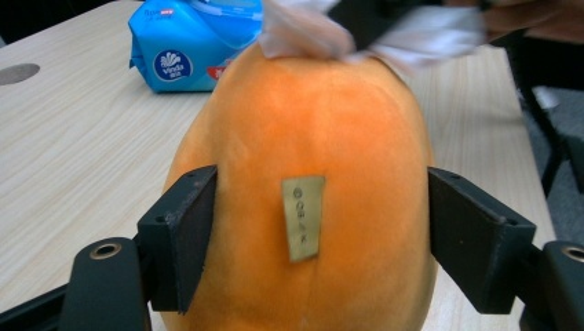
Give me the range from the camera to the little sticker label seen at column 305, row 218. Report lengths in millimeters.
69
